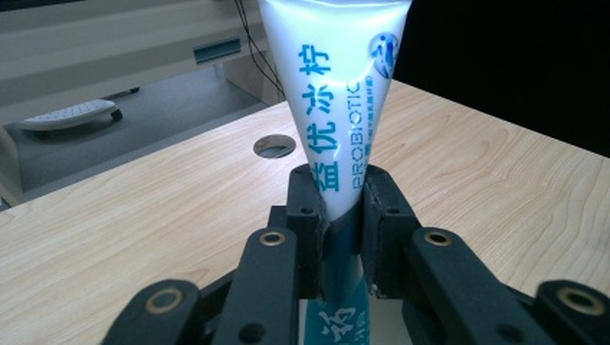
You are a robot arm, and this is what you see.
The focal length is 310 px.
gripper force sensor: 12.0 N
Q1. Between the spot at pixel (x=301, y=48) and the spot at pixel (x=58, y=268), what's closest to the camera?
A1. The spot at pixel (x=301, y=48).

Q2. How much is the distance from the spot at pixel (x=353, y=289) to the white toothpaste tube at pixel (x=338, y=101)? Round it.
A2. 0.05 metres.

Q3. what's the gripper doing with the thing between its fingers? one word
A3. Gripping

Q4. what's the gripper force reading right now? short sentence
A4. The gripper force reads 12.0 N.

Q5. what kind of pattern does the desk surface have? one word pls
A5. Woodgrain

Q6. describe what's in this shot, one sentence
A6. A black gripper holds a white and teal tube with Chinese lettering and the word PROBIOTIC above a light wood desk with a round cable hole.

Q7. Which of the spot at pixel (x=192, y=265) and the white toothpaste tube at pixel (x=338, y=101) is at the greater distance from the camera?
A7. The spot at pixel (x=192, y=265).

